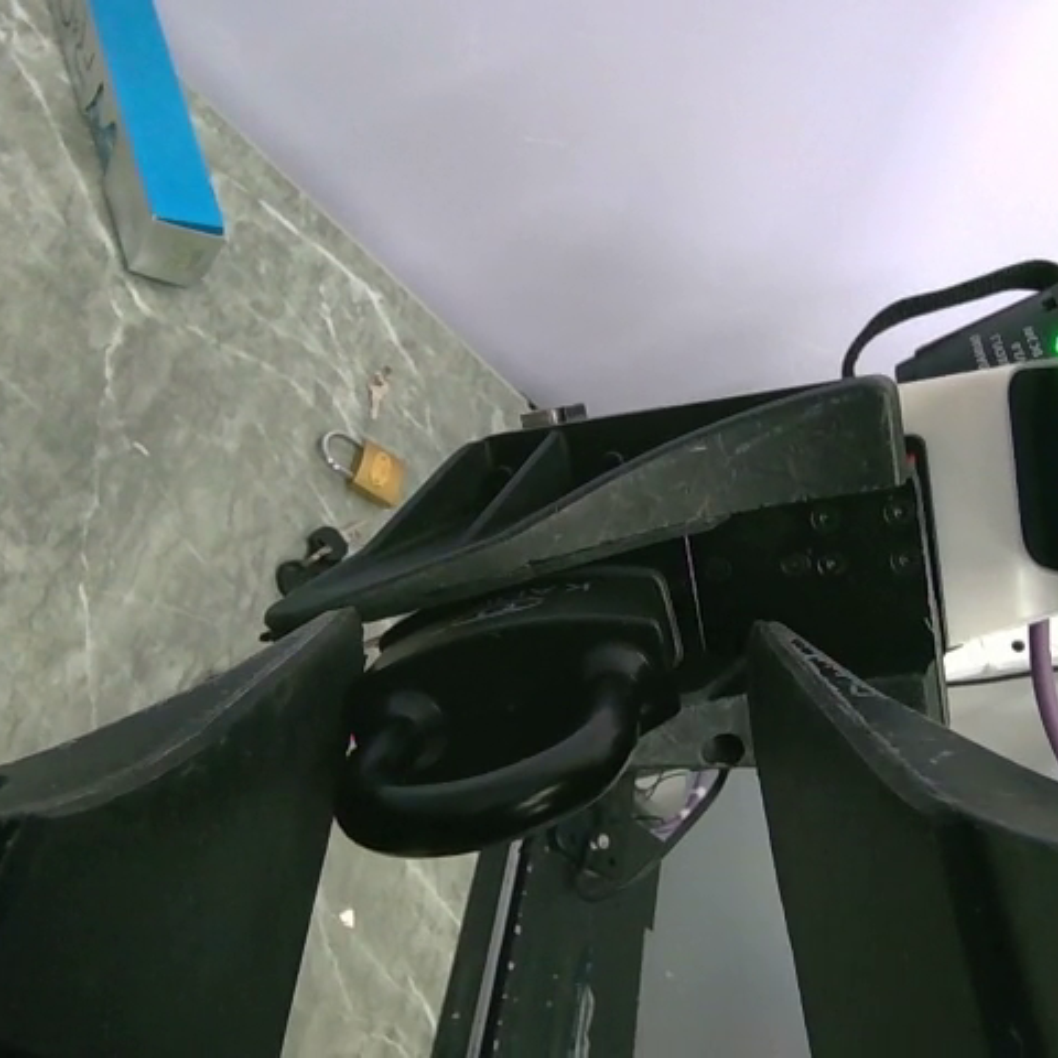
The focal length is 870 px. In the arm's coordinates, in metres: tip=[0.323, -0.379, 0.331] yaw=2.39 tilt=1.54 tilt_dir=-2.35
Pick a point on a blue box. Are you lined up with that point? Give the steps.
Blue box: pixel (159, 192)
Going straight down, the gripper lands at: (555, 637)
Gap right in the image: about -0.069 m
Gap up in the image: about 0.336 m
Image right, in the arm's axes = (cos(yaw), sin(yaw)) = (cos(2.39), sin(2.39)) = (-0.731, 0.683)
Image up, in the arm's axes = (-sin(yaw), cos(yaw)) = (-0.683, -0.731)
Move = gap right * image right + gap up * image up = -0.069 * (-0.731, 0.683) + 0.336 * (-0.683, -0.731) = (-0.179, -0.293) m
Target = tip + move = (0.323, -0.379) + (-0.179, -0.293) = (0.144, -0.672) m
Length of the move = sqrt((-0.179)^2 + (-0.293)^2) = 0.343 m
Lined up (within 0.02 m)? 0.343 >= 0.02, so no
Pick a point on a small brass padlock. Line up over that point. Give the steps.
Small brass padlock: pixel (375, 472)
Going straight down, the gripper lands at: (555, 637)
Gap right in the image: about 0.114 m (measured in the arm's xy plane; from this camera angle, the point appears left of the landing spot)
Gap up in the image: about 0.287 m
Image right, in the arm's axes = (cos(yaw), sin(yaw)) = (cos(2.39), sin(2.39)) = (-0.731, 0.683)
Image up, in the arm's axes = (-sin(yaw), cos(yaw)) = (-0.683, -0.731)
Move = gap right * image right + gap up * image up = 0.114 * (-0.731, 0.683) + 0.287 * (-0.683, -0.731) = (-0.279, -0.132) m
Target = tip + move = (0.323, -0.379) + (-0.279, -0.132) = (0.044, -0.511) m
Length of the move = sqrt((-0.279)^2 + (-0.132)^2) = 0.309 m
Already lined up (within 0.02 m)? 0.309 >= 0.02, so no
